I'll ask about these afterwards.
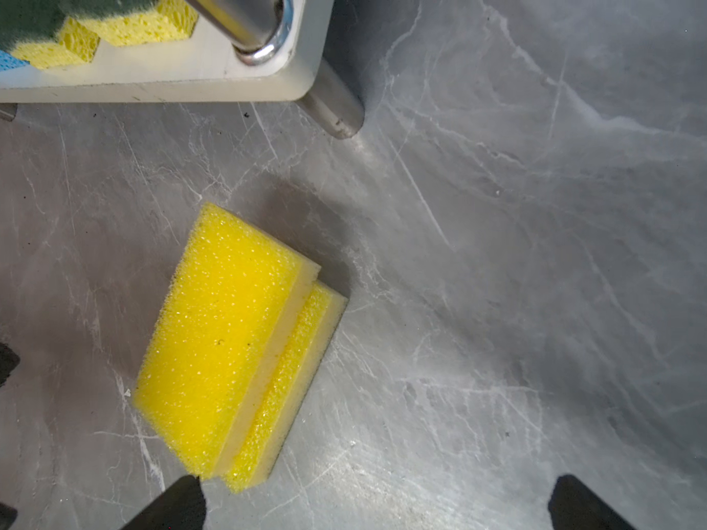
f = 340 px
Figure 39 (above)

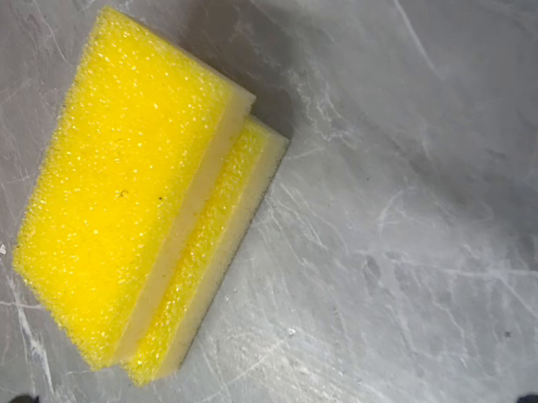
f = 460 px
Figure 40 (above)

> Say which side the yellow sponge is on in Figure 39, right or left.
left
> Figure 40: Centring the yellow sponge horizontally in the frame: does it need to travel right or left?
right
